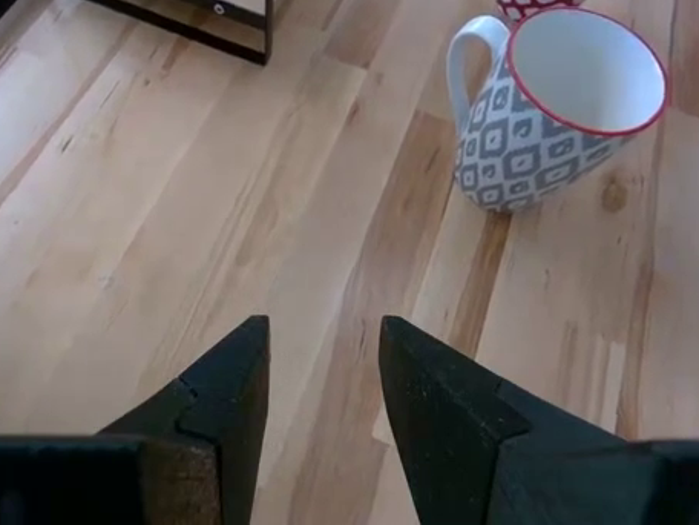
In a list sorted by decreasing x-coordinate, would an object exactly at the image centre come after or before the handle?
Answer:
after
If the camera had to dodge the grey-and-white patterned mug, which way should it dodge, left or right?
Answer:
left
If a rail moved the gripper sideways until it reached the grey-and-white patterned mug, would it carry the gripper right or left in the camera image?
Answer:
right
